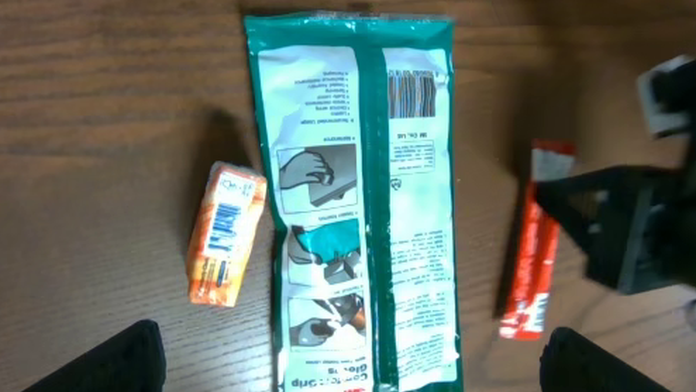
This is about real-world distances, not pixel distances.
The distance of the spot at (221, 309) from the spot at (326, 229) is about 88 mm.
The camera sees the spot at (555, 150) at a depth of 352 mm.
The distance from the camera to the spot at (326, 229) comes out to 282 mm.
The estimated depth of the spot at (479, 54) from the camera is 331 mm.
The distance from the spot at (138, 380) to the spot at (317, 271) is 199 mm.
